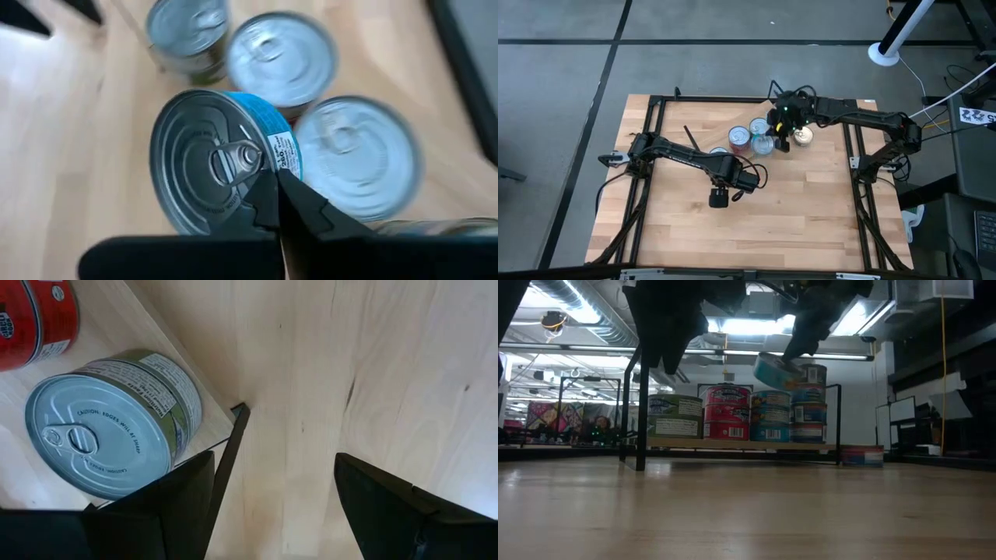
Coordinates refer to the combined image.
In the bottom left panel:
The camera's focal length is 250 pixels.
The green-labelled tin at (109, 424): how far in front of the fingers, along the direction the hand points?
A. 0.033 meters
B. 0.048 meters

A

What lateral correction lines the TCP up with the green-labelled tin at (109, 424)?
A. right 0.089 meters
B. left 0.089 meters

B

